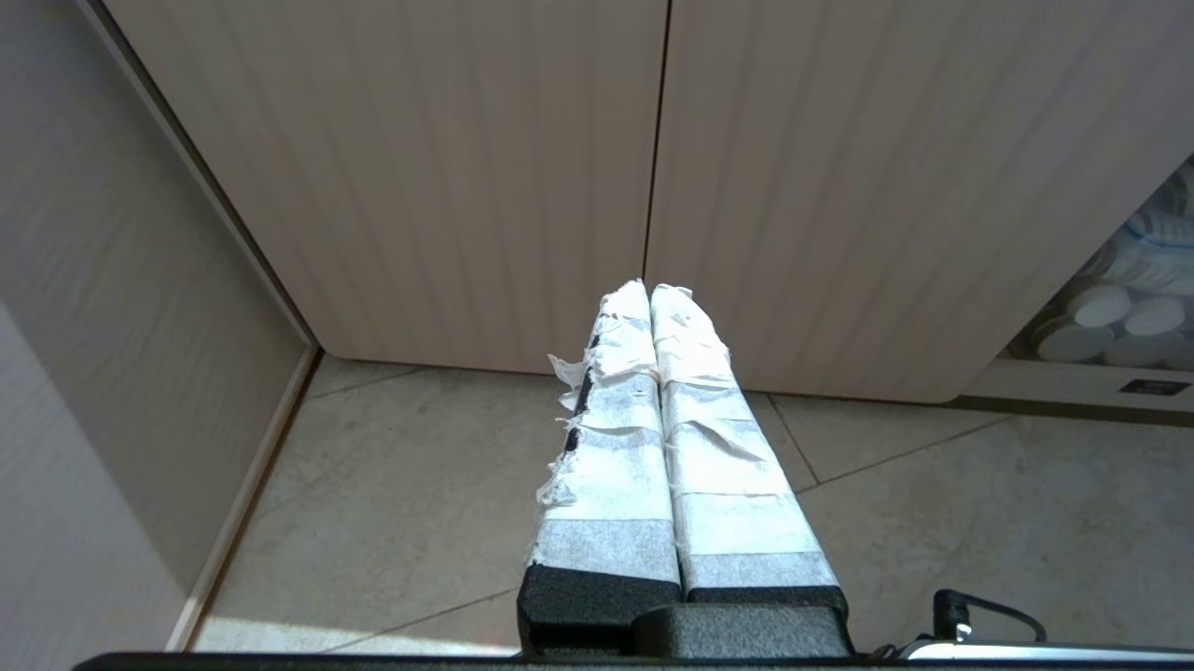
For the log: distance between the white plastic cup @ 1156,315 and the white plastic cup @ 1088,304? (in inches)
3
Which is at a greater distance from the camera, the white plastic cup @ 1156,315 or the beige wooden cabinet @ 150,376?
white plastic cup
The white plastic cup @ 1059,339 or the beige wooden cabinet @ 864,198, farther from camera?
white plastic cup
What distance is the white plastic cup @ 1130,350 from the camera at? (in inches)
31
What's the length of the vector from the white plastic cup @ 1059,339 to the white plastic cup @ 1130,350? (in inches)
4
